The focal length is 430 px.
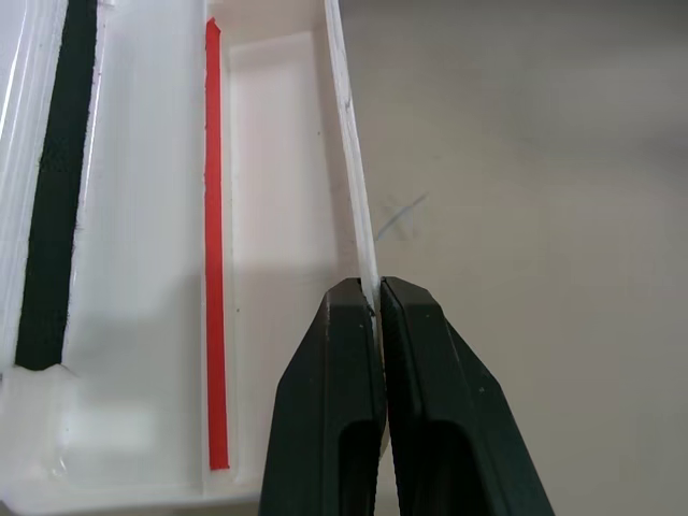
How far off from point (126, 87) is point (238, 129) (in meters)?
0.039

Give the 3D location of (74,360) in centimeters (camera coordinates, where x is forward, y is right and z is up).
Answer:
(11.5, -7.3, -2.8)

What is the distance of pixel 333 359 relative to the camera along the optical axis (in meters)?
0.066

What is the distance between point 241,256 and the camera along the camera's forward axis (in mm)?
129

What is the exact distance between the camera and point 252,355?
4.49 inches

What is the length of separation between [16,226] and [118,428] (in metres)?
0.058

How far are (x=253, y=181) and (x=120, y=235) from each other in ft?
0.141

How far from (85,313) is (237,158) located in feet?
0.216

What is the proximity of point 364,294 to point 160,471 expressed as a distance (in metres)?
0.071

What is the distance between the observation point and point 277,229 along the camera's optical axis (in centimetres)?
13.2

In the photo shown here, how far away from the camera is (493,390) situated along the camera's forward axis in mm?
65

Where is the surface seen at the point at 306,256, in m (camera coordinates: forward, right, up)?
(0.128, -0.011, 0.001)

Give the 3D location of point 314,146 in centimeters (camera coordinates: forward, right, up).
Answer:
(14.1, -1.0, 3.8)

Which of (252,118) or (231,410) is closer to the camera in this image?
(231,410)

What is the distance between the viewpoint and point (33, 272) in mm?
109

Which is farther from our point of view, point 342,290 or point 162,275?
point 162,275

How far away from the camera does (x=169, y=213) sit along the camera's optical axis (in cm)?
12.9

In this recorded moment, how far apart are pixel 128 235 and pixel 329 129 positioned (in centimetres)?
7.2

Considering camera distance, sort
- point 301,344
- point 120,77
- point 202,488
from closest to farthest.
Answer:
point 301,344 < point 202,488 < point 120,77

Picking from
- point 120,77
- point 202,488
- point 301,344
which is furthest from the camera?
point 120,77

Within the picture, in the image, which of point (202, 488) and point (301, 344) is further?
point (202, 488)

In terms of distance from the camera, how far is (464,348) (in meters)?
0.070

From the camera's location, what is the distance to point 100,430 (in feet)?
0.363
